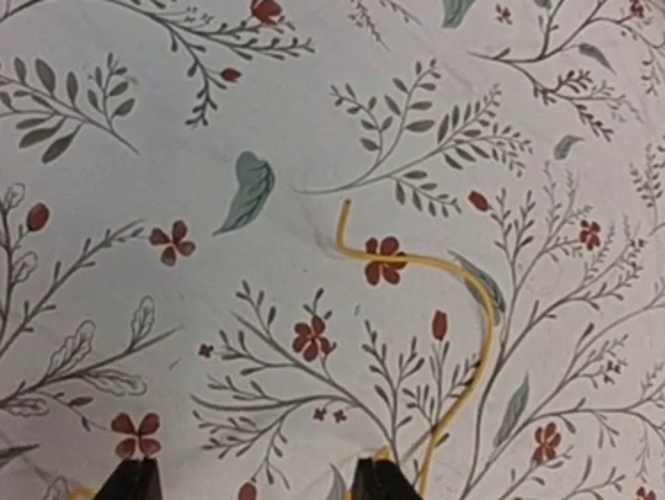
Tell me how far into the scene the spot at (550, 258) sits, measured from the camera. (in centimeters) 23.0 centimeters
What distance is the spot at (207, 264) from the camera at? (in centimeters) 17.0 centimeters
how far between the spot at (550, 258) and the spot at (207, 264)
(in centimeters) 13.5 centimeters
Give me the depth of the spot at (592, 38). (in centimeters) 27.7 centimeters
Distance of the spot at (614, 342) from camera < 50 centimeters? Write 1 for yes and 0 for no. 1
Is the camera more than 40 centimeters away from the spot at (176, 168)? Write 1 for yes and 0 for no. 0
